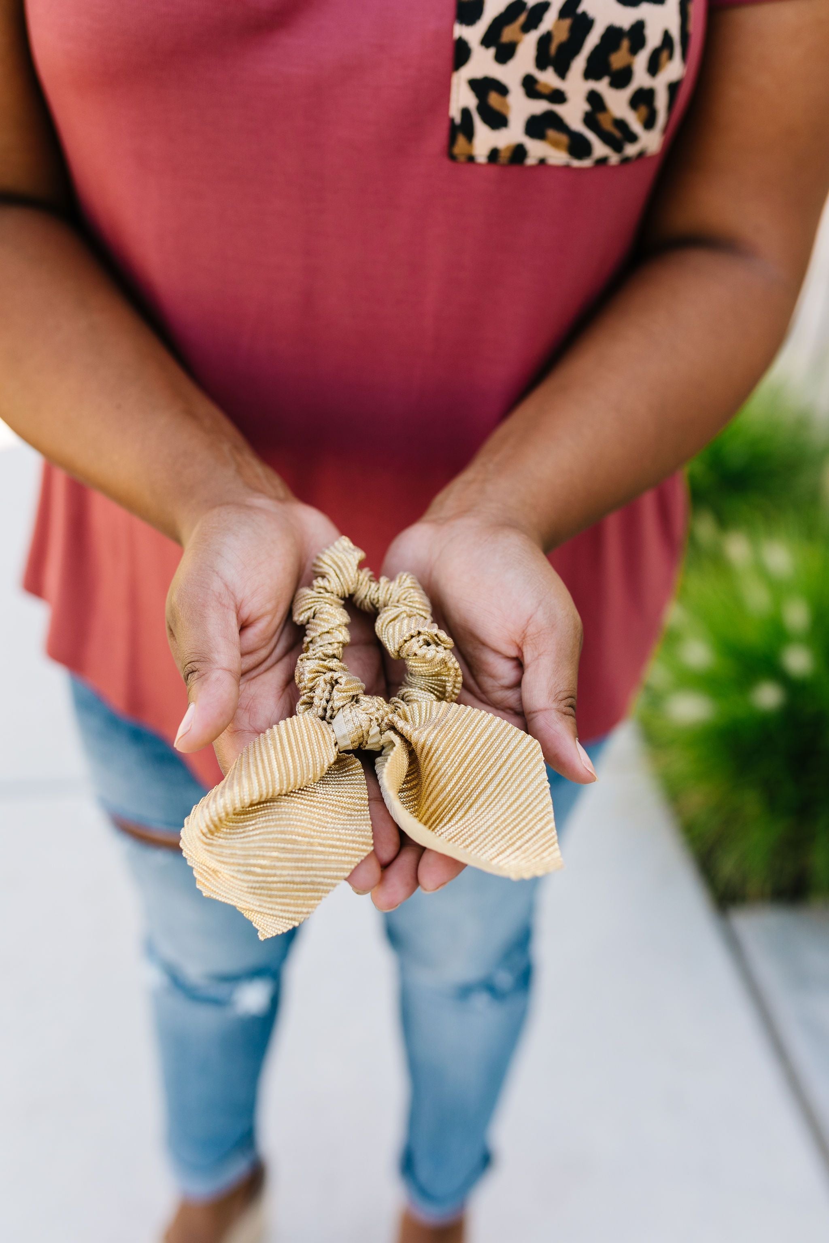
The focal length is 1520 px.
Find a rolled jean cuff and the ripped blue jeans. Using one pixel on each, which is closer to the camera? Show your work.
Rolled jean cuff: pixel (215, 1175), depth ~ 179.3 cm
Ripped blue jeans: pixel (247, 971), depth ~ 162.4 cm
Depths: 162.4 < 179.3
Answer: ripped blue jeans
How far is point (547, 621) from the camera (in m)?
1.22
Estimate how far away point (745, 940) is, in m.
2.40
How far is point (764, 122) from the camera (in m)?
1.35
